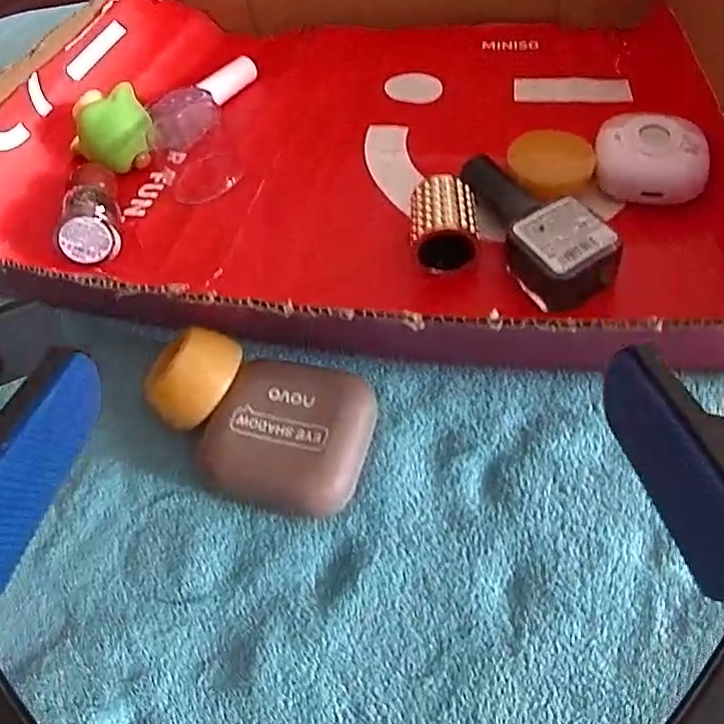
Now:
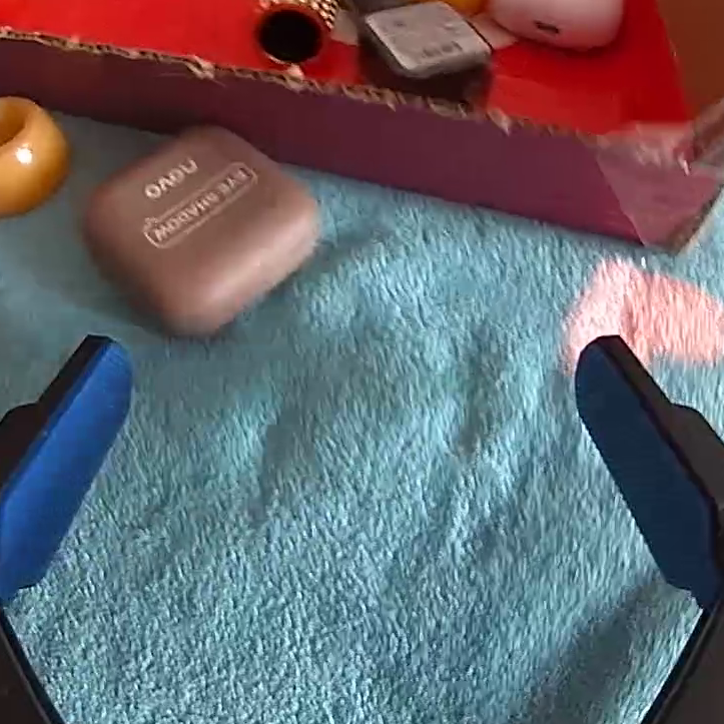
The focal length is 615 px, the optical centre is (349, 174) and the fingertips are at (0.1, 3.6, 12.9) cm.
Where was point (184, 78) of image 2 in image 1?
[400, 329]
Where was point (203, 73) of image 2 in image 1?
[416, 325]
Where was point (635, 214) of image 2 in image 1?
out of view
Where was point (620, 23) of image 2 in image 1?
[708, 173]
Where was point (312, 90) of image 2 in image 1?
[507, 327]
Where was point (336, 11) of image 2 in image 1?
[477, 217]
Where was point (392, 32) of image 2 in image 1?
[538, 239]
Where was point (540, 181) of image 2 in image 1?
[680, 350]
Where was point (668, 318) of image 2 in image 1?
out of view
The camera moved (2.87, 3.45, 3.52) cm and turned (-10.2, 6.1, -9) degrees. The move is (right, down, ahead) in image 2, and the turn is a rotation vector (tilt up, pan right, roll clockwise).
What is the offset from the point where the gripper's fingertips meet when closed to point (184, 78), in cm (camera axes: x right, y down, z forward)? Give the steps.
In image 1: (400, 329)
Lens distortion: small
Corrected for the turn = (400, 329) rotated by (10.2, -6.1, 9) degrees = (318, 217)
Disparity in y = 217 − 78 = 139 px
Pixels from centre = 217 − 174 = 43 px
Depth = (focal length × move down − pixels from centre × move ahead) ÷ disparity = (615 × 3.45 − 43 × 3.52) ÷ 139 = (2121.75 − 151.36) ÷ 139 = 1970.39 ÷ 139 = 14.2 cm
Right of the camera = (x − centre x) × depth ÷ focal length = (184 − 349) × 14.2 ÷ 615 = -3.8 cm
Down from the camera = (y − centre y) × depth ÷ focal length = (78 − 174) × 14.2 ÷ 615 = -2.2 cm
Offset = (right, down, depth) − fingertips = (-3.8, -2.2, 14.2) − (0.1, 3.6, 12.9) = (-3.9, -5.8, 1.3) cm
Between the fingers? no
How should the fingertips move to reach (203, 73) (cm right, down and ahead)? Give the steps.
In image 1: (416, 325)
Lens distortion: small
Corrected for the turn = (416, 325) rotated by (10.2, -6.1, 9) degrees = (334, 216)
Disparity in y = 216 − 73 = 143 px
Pixels from centre = 216 − 174 = 42 px
Depth = (focal length × move down − pixels from centre × move ahead) ÷ disparity = (615 × 3.45 − 42 × 3.52) ÷ 143 = (2121.75 − 147.84) ÷ 143 = 1973.91 ÷ 143 = 13.8 cm
Right of the camera = (x − centre x) × depth ÷ focal length = (203 − 349) × 13.8 ÷ 615 = -3.3 cm
Down from the camera = (y − centre y) × depth ÷ focal length = (73 − 174) × 13.8 ÷ 615 = -2.3 cm
Offset = (right, down, depth) − fingertips = (-3.3, -2.3, 13.8) − (0.1, 3.6, 12.9) = (-3.4, -5.9, 0.9) cm
Between the fingers? no
